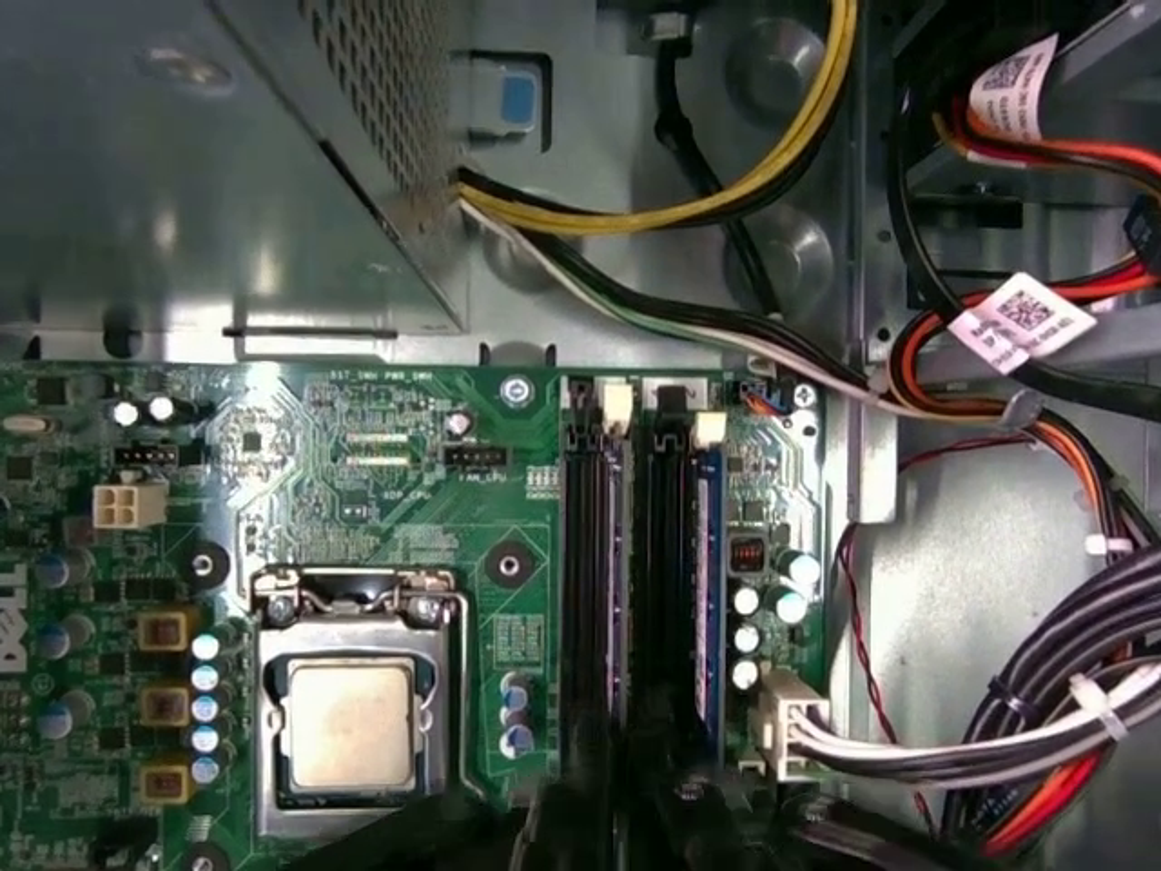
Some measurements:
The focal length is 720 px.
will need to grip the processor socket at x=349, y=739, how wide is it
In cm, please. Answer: 3.2cm.
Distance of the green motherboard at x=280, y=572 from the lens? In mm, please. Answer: 174mm.
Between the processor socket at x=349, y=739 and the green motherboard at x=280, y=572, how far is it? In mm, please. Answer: 44mm.
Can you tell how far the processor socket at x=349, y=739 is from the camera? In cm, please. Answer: 17.4cm.
